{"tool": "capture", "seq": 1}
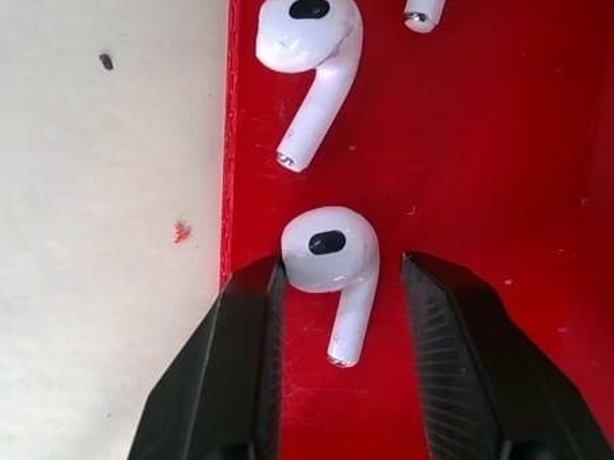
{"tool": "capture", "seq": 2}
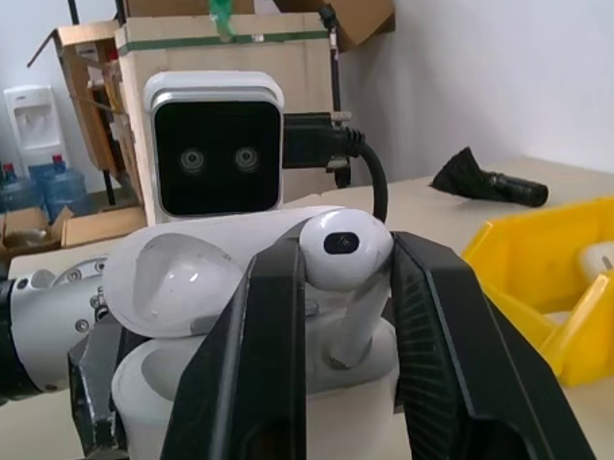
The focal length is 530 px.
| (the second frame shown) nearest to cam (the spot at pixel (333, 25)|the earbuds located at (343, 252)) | The earbuds located at (343, 252) |
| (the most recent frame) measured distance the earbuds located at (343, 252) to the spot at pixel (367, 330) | 18 mm |
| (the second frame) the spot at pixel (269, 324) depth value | 67 mm |
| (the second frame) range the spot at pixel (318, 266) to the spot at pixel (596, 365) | 307 mm |
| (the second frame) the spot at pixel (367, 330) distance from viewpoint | 102 mm |
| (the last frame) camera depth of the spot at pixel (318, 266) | 94 mm |
